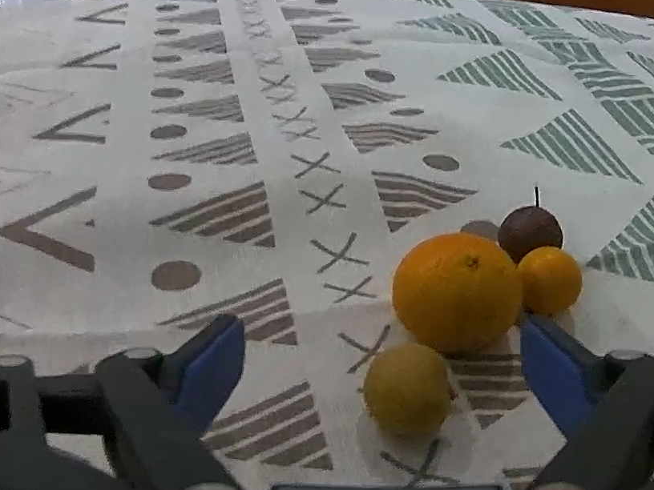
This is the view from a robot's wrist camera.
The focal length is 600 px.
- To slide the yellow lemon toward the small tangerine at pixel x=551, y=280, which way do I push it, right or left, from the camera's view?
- Right
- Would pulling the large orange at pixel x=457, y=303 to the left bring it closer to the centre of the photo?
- Yes
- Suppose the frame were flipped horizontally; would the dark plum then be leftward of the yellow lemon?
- Yes
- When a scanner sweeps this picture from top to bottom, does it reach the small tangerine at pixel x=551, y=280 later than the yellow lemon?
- No
